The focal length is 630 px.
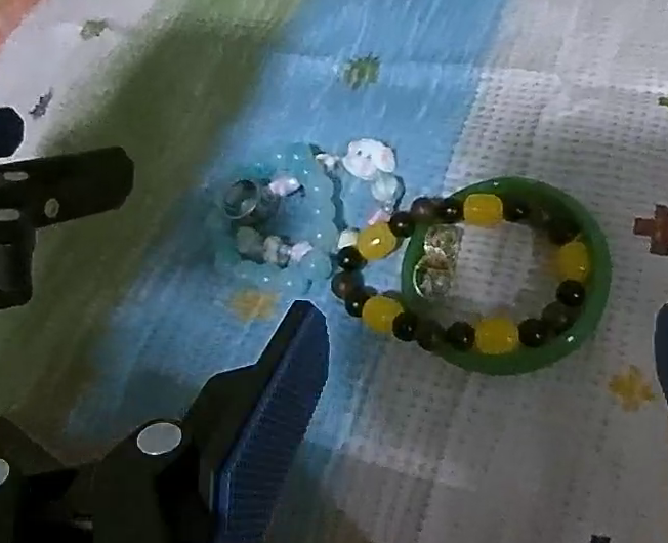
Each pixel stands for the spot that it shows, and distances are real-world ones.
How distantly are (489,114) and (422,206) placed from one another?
0.055 m

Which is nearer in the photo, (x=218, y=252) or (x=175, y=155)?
(x=218, y=252)

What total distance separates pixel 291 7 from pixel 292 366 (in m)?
0.258

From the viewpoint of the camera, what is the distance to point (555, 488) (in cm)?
17.6

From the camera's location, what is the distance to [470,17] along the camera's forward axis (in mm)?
270

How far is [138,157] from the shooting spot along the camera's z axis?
0.963 ft

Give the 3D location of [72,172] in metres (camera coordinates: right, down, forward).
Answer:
(-0.073, -0.023, 0.161)

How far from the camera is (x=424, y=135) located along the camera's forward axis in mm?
248

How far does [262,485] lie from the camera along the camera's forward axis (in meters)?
0.090

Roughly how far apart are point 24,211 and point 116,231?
142 mm

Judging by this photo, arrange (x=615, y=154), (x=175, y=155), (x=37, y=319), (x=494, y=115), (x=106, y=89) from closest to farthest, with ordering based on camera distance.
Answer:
(x=615, y=154)
(x=494, y=115)
(x=37, y=319)
(x=175, y=155)
(x=106, y=89)

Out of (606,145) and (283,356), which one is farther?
(606,145)

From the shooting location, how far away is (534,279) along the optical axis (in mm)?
208

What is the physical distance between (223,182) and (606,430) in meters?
0.182

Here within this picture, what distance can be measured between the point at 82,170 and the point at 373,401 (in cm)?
11.6

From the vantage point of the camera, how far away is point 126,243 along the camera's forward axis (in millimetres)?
271

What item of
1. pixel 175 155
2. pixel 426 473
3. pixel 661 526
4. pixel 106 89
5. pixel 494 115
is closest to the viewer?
pixel 661 526

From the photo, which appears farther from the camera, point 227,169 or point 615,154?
point 227,169

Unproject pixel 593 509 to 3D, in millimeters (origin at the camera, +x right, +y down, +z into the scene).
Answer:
(72, 74, 168)

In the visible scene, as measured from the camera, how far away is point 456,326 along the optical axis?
0.645 feet

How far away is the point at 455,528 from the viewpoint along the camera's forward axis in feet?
0.596

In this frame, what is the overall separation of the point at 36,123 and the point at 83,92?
0.112ft

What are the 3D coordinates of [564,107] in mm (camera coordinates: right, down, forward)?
(90, -64, 231)
